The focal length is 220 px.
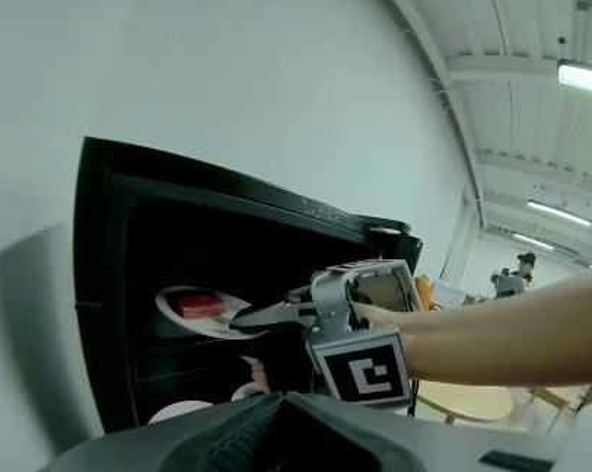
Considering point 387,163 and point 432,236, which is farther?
point 432,236

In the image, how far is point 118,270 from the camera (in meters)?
0.121

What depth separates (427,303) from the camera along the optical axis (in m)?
2.110

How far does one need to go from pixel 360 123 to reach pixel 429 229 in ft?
5.452

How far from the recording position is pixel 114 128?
0.494m

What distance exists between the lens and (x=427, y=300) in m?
2.107

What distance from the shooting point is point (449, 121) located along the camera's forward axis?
2.244m

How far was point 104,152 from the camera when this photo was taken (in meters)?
0.108

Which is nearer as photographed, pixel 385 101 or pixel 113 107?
pixel 113 107

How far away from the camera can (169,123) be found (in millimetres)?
600

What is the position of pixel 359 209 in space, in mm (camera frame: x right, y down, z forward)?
(376, -167, 1323)

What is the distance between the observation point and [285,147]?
0.896 meters

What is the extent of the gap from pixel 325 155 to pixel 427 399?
3.356ft

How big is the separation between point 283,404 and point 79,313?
0.147 metres

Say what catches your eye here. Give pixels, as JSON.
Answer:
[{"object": "red-block plate", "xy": [199, 305]}]

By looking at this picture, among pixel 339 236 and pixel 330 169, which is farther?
pixel 330 169

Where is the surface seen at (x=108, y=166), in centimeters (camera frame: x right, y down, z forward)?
(-11.2, -4.9, 11.1)

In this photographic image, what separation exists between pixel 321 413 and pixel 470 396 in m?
0.686
